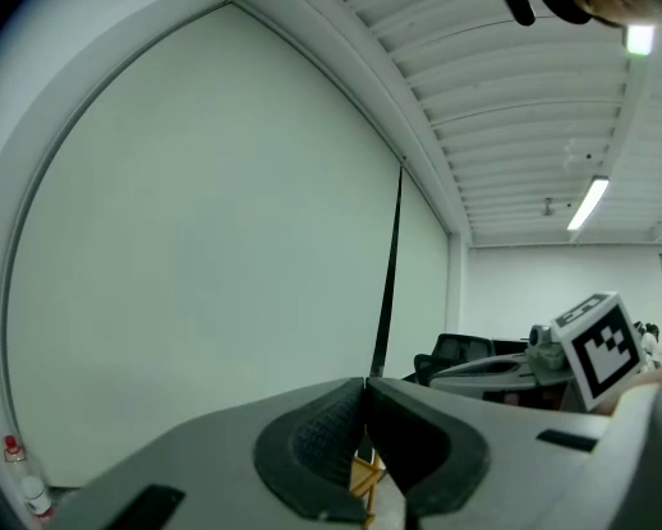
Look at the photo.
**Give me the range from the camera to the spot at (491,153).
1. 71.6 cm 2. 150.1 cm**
2.

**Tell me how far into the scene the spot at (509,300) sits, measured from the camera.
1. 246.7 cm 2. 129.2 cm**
1.

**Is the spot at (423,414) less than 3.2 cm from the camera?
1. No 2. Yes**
1.

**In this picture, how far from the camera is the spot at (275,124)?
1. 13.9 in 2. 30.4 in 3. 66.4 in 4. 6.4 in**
2.

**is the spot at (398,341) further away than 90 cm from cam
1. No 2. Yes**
2.

